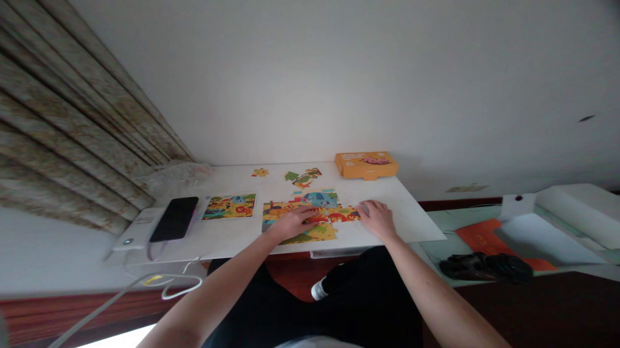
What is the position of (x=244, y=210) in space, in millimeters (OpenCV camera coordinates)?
(-213, 158, 500)

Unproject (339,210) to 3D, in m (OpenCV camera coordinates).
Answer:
(0.098, 0.158, 0.509)

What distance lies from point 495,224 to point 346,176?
0.62 meters

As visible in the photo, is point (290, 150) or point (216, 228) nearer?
point (216, 228)

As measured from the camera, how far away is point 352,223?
477 millimetres

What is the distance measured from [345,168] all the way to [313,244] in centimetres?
36.7

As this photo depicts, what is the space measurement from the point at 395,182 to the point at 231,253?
2.071 feet

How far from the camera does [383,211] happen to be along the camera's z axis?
463 millimetres

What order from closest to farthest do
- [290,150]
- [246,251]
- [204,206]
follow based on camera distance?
[246,251] < [204,206] < [290,150]

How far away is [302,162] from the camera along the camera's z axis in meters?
0.70

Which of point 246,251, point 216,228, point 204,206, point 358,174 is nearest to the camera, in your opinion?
point 246,251

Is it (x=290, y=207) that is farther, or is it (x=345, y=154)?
(x=345, y=154)

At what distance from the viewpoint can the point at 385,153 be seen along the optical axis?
687 mm

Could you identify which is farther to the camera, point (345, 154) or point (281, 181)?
point (345, 154)

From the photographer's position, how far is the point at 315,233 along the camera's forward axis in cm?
44.5

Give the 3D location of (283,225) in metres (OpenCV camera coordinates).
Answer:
(-0.067, 0.176, 0.396)

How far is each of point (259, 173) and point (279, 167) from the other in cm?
9.3

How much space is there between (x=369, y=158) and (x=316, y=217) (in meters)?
0.39

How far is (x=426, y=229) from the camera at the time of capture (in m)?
0.46

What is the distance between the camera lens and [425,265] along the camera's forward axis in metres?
0.34

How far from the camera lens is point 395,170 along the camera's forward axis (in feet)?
2.11

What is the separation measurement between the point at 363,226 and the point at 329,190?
18.8 centimetres

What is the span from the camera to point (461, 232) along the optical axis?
740 millimetres
